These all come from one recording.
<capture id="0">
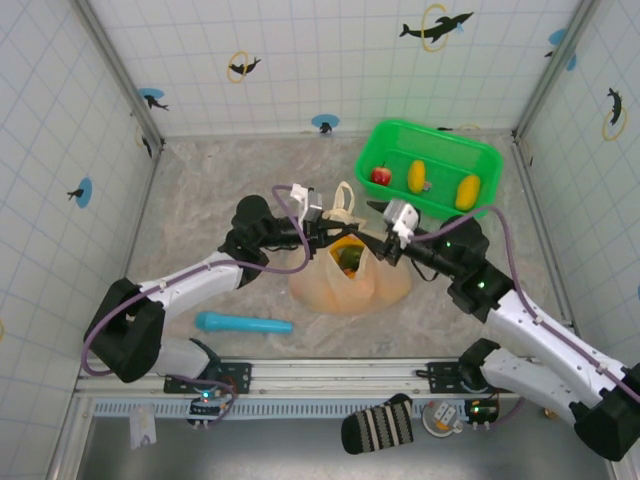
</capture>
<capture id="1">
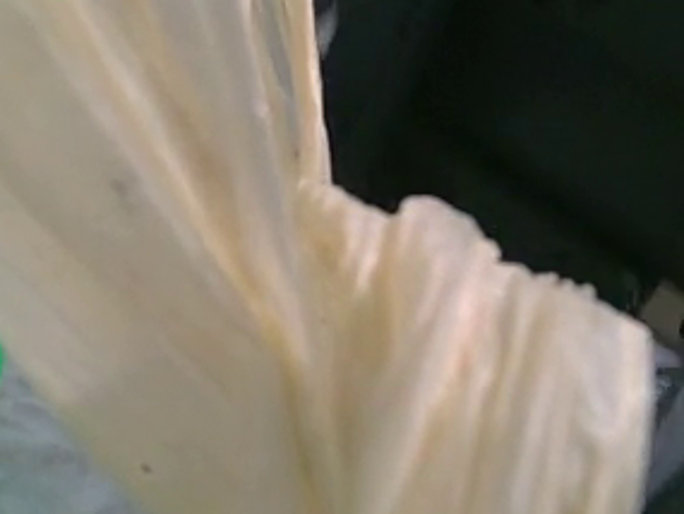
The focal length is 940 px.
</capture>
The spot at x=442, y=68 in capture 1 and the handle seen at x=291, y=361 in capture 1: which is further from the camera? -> The spot at x=442, y=68 in capture 1
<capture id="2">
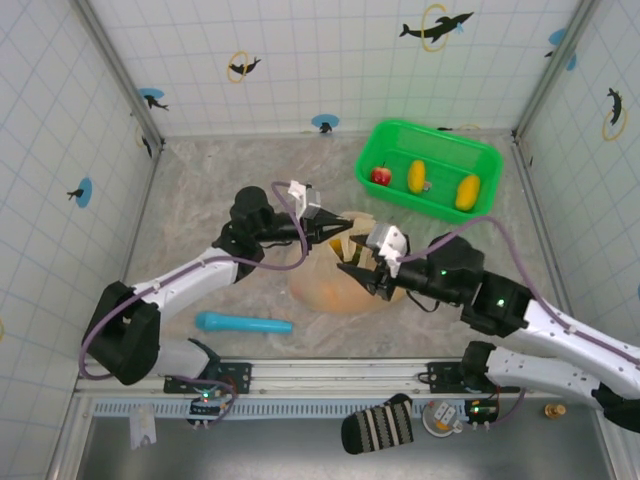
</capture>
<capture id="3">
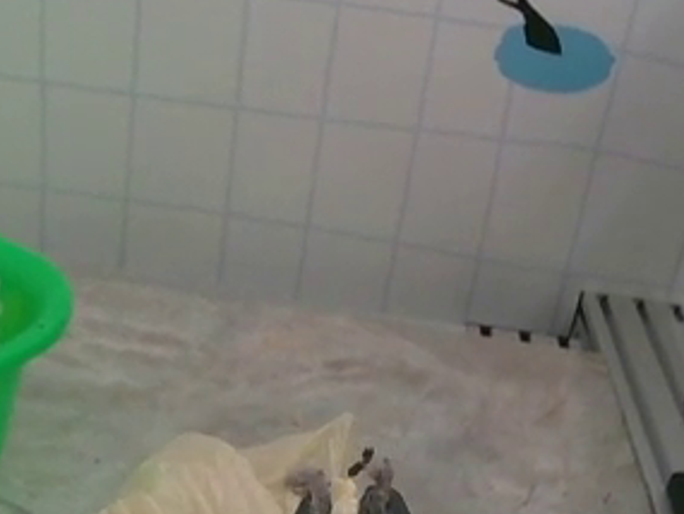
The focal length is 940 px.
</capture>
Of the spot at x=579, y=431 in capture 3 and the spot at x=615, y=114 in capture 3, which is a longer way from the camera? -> The spot at x=615, y=114 in capture 3
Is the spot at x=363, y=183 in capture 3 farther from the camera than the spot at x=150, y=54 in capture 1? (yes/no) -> Yes
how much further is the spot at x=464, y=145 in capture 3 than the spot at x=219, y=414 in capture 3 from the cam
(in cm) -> 14.1 cm
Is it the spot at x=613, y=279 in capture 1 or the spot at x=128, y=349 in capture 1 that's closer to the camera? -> The spot at x=128, y=349 in capture 1
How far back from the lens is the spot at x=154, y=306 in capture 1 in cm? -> 6.4 cm
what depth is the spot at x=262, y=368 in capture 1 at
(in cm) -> 6.4 cm
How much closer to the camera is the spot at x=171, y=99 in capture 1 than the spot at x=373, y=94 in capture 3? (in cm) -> 62.4 cm
